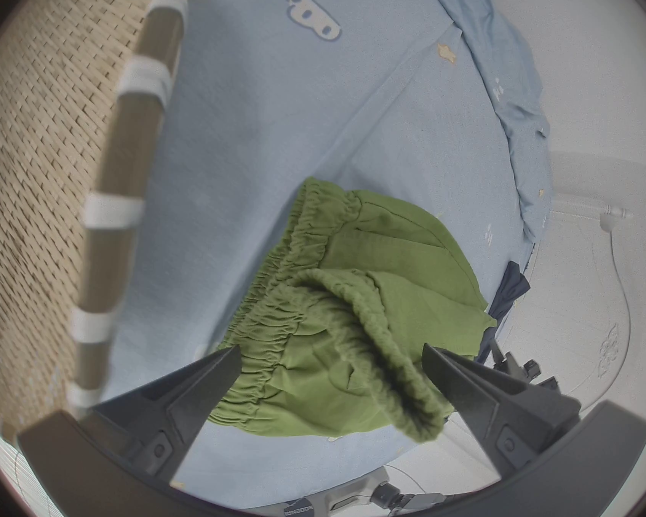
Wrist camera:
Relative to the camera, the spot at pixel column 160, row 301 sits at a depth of 9cm.
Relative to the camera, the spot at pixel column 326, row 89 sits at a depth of 11cm.
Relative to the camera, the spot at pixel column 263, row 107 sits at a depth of 9cm.
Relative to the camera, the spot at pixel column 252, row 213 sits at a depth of 11cm.
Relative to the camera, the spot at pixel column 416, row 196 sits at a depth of 17cm.
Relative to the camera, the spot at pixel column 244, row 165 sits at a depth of 10cm.
